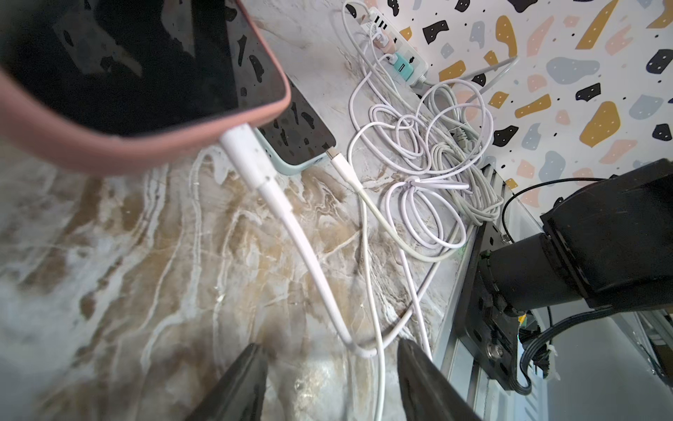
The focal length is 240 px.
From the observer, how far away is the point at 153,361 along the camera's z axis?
96mm

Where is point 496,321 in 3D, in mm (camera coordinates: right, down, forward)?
(150, 87, 216)

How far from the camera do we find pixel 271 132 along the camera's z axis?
0.175m

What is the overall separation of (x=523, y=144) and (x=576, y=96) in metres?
0.089

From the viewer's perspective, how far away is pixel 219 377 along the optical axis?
0.345 feet

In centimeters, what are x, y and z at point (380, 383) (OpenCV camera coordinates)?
(2.9, 9.2, 14.2)

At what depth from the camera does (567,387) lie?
0.261 m

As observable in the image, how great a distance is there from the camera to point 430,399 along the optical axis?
6.4 centimetres

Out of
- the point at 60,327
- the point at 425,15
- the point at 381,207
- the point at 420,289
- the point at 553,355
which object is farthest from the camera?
the point at 425,15

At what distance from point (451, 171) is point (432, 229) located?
0.094 meters

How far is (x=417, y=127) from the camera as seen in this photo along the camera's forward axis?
359 millimetres

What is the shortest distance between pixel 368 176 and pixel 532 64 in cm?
39.4

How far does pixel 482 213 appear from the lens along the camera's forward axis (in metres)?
0.302

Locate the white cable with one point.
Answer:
[291, 226]

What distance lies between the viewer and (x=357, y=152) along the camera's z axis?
0.244 m

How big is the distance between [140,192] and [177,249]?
3.3cm

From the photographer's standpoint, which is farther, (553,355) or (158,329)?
(553,355)

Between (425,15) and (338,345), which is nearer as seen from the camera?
(338,345)
